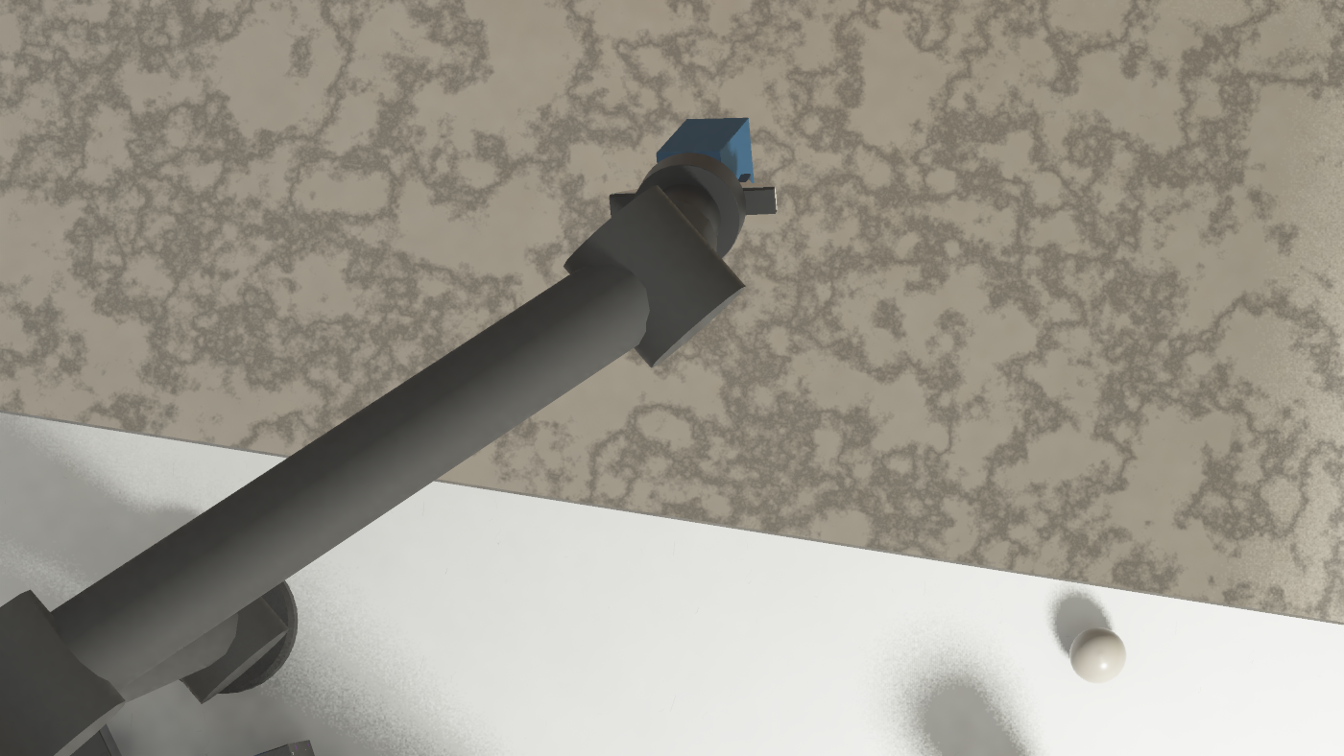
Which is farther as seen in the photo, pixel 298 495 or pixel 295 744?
pixel 295 744

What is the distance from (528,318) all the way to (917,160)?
1251 millimetres

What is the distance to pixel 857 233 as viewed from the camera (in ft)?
12.236

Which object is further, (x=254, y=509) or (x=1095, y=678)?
(x=1095, y=678)

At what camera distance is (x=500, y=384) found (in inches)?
98.64

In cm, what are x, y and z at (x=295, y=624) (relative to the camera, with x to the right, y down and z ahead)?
(-26.5, 17.3, 293.2)

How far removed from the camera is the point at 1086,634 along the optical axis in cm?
292.5

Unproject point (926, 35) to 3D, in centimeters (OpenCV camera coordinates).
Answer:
(22.8, -30.8, 374.2)

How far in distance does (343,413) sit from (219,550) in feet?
4.290

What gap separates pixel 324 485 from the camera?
8.030ft

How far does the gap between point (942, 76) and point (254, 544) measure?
1.451 metres

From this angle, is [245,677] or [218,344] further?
[218,344]

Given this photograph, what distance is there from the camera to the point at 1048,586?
116.43 inches

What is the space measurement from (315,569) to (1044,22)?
107.9 centimetres

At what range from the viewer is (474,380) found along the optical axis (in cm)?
250.1

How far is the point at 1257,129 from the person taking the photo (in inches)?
147.07

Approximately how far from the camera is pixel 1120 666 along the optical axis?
292.3 cm
